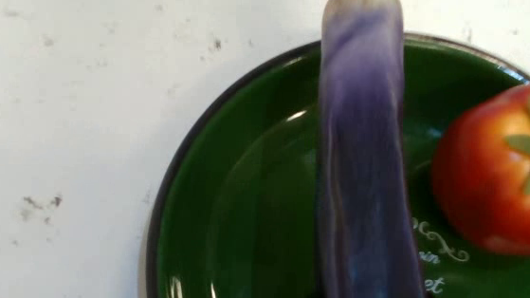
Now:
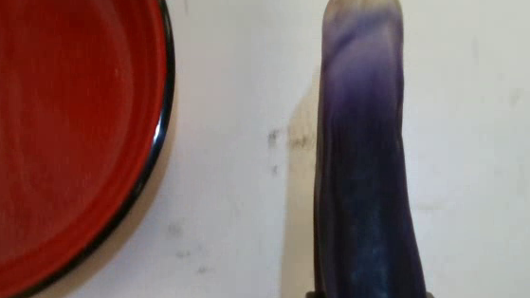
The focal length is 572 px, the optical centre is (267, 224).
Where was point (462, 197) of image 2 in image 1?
out of view
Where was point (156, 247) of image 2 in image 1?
out of view
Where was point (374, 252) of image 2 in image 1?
moved
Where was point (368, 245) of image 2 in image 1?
moved
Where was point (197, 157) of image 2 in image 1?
out of view
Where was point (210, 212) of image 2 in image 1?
out of view
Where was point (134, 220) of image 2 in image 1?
out of view
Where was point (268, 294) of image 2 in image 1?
out of view
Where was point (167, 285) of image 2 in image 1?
out of view
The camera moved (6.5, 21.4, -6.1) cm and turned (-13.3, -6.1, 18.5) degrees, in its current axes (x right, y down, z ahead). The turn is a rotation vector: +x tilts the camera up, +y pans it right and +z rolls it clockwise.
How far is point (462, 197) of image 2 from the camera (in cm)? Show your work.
Match in image 1: out of view, so can't triangulate
Depth ≈ 29.6 cm
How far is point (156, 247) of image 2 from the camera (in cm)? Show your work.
Match in image 1: out of view, so can't triangulate
Depth ≈ 30.5 cm
